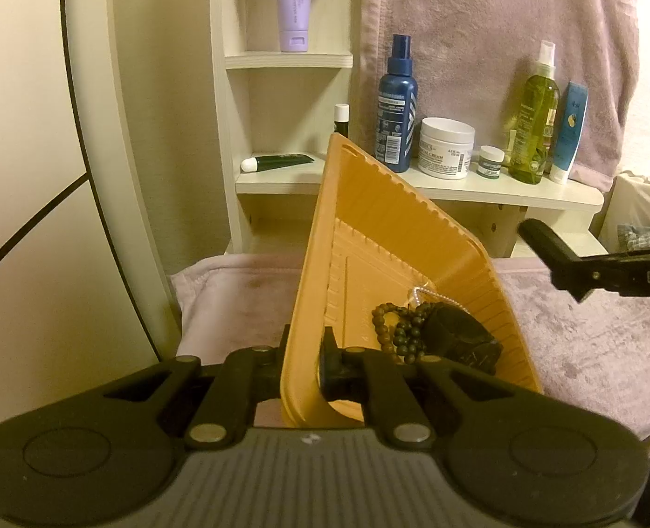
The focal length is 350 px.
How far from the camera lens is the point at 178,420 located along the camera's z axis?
0.070m

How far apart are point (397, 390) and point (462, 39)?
1.271 feet

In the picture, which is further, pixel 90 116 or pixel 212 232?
pixel 212 232

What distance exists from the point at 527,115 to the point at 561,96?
0.281ft

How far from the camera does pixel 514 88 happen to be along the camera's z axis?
13.30 inches

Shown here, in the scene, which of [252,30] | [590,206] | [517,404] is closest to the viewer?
[517,404]

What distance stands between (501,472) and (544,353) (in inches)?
11.99

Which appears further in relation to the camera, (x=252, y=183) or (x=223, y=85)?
(x=252, y=183)

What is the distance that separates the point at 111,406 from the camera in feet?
0.200

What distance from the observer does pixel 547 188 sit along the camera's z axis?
0.367 meters

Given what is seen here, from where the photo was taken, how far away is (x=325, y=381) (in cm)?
10.0

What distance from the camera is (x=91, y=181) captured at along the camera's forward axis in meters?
0.372

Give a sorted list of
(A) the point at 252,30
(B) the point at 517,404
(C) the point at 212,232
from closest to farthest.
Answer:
(B) the point at 517,404 < (A) the point at 252,30 < (C) the point at 212,232

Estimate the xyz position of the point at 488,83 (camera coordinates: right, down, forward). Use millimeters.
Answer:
(196, -210, 337)

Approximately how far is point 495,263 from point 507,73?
0.763 feet

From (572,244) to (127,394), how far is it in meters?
0.580

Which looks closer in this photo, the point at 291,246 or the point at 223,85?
the point at 223,85

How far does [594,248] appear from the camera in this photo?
1.444ft

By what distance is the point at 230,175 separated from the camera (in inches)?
13.12

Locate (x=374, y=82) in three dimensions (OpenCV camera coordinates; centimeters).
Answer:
(5.6, -19.9, 34.2)

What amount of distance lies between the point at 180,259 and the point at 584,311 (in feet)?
1.900

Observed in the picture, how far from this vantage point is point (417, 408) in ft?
0.227

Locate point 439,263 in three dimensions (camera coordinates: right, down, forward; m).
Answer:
(0.121, 0.000, 0.357)
